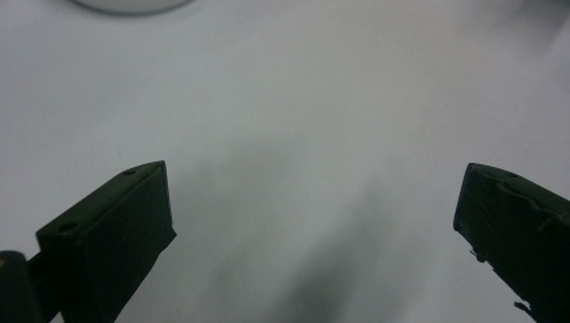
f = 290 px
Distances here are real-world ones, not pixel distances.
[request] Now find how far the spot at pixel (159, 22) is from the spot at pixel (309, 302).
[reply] 201 mm
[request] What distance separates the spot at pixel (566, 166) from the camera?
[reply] 180 mm
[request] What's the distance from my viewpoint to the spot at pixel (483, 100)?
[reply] 201 mm
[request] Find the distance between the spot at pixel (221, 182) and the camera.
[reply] 148 mm
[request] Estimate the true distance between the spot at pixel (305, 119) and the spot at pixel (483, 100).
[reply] 129 mm
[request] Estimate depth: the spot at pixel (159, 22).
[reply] 202 mm
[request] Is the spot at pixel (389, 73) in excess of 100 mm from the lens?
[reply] yes
